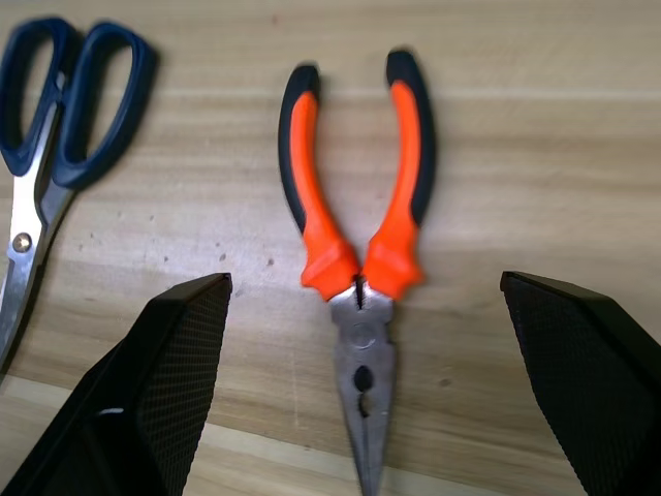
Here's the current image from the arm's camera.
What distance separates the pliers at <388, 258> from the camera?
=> 5.6in
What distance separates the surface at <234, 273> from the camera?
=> 6.7in
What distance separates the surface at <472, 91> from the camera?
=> 6.2in
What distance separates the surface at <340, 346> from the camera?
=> 5.6in
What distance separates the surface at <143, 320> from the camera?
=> 2.8in
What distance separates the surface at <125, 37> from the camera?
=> 7.4in
